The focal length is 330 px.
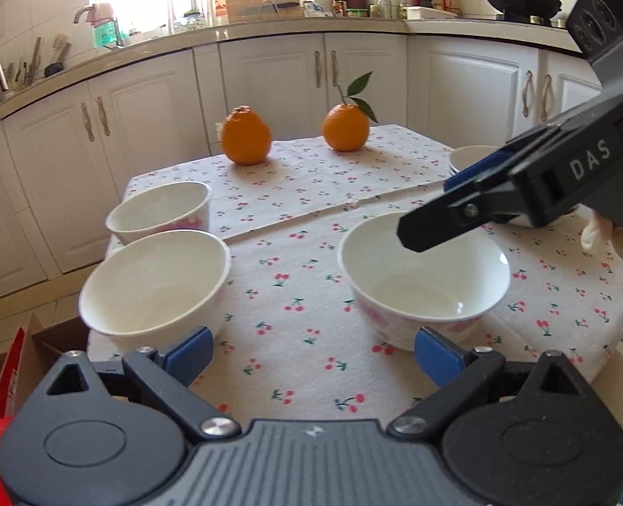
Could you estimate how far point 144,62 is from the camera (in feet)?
2.724

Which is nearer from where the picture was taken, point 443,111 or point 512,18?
point 512,18

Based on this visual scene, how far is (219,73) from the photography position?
95.8cm

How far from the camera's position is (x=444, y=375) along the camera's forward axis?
106 mm

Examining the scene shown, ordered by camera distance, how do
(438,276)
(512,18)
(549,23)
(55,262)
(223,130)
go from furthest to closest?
(55,262) > (512,18) > (549,23) > (223,130) > (438,276)

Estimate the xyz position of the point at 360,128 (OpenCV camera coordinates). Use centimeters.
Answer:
(8.0, -20.4, 50.6)

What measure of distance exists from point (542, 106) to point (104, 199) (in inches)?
57.66

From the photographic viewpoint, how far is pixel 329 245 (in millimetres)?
312

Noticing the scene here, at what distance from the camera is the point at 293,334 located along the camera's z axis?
0.225 metres

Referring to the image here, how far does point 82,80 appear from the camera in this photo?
759mm

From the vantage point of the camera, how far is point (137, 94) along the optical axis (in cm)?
88.1

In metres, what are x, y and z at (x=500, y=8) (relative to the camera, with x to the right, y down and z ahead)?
(0.672, -0.878, 0.774)

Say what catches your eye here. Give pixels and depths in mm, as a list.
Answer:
- cherry-print tablecloth (300,291): 263 mm

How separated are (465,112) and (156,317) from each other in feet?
3.756

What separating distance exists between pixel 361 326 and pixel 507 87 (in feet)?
3.157

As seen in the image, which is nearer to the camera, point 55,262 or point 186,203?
point 186,203

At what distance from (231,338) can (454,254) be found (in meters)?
0.175

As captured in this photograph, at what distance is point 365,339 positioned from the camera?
216 millimetres
